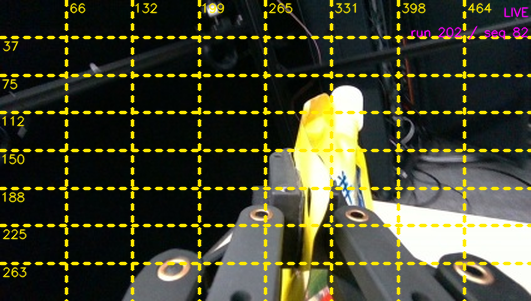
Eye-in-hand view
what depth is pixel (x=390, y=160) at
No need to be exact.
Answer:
roughly 133 cm
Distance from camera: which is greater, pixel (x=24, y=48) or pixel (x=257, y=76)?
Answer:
pixel (x=257, y=76)
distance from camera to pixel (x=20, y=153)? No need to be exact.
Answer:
roughly 70 cm
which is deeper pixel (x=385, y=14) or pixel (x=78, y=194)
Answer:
pixel (x=385, y=14)
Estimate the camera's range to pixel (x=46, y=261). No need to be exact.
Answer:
roughly 74 cm
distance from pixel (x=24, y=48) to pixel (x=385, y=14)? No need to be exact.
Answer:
roughly 137 cm
